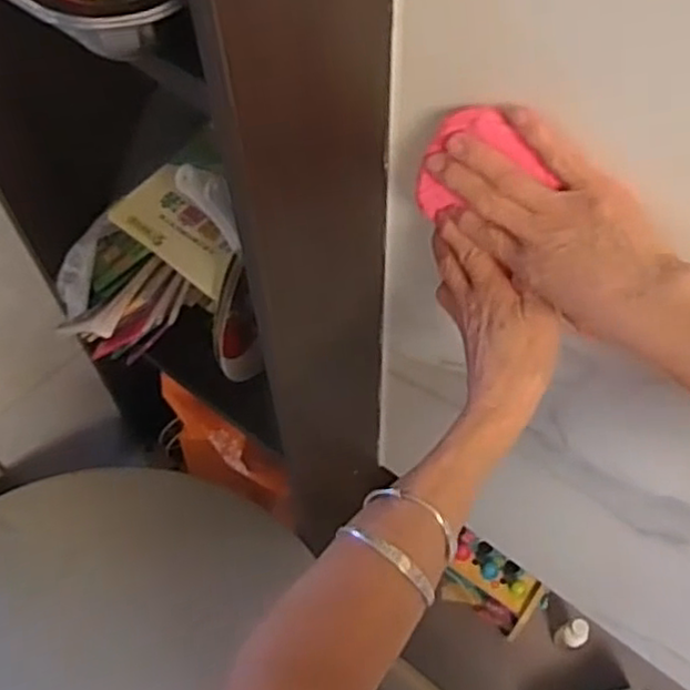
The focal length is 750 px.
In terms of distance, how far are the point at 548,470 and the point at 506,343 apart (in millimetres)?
277

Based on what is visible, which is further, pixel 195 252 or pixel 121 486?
pixel 121 486

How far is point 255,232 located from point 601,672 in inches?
33.61

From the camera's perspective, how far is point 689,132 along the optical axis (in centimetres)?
55.2

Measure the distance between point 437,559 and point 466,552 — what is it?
617 millimetres

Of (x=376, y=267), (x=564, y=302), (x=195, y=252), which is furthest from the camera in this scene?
(x=195, y=252)

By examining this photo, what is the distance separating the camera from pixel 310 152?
18.22 inches

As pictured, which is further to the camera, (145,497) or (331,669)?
(145,497)

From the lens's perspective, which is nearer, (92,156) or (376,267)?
(376,267)

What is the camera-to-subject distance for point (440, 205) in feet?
1.637

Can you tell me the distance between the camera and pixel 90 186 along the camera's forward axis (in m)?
0.906

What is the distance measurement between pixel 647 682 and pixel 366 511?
771 millimetres

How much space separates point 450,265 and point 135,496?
28.00 inches

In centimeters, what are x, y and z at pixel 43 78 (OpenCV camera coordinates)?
(-30.4, -27.0, 80.0)

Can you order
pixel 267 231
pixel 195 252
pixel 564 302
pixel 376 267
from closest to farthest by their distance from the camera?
pixel 564 302, pixel 267 231, pixel 376 267, pixel 195 252

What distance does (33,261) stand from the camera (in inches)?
34.13

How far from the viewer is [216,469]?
1018 mm

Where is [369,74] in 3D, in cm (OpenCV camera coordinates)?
(1.6, -16.8, 47.4)

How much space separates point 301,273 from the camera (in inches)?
21.04

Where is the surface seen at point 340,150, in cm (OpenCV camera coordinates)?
(-0.2, -12.5, 49.1)

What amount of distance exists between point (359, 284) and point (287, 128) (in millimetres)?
212

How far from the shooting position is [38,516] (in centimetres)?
99.0

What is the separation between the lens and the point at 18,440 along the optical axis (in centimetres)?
100.0
